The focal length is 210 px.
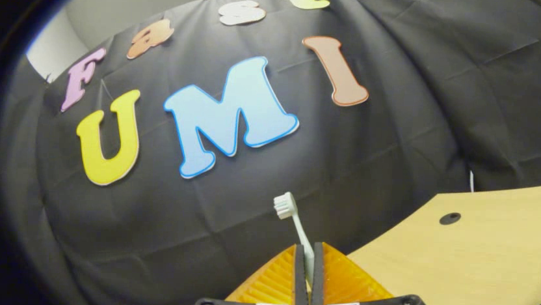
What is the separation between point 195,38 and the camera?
2.530 feet

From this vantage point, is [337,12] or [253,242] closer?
[253,242]

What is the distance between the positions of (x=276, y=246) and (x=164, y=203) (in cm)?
38.5

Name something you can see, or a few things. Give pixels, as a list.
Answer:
- pale toothbrush (294, 225)

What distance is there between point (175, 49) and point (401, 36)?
1035mm

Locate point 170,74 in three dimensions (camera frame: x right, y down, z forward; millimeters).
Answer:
(-418, -350, 717)

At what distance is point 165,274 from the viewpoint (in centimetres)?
51.6

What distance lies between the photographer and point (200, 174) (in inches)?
24.61

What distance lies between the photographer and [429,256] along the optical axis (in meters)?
0.25

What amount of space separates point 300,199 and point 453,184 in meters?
0.68

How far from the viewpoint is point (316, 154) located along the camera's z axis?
2.106 feet

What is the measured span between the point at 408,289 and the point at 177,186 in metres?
0.66

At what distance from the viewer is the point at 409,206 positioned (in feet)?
1.98

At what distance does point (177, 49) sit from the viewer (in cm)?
75.2

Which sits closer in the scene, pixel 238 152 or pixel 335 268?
pixel 335 268

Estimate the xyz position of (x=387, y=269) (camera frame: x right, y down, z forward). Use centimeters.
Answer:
(20.5, 24.7, 28.0)

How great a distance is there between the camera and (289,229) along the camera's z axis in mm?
585

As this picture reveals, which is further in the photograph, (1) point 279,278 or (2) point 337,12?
(2) point 337,12
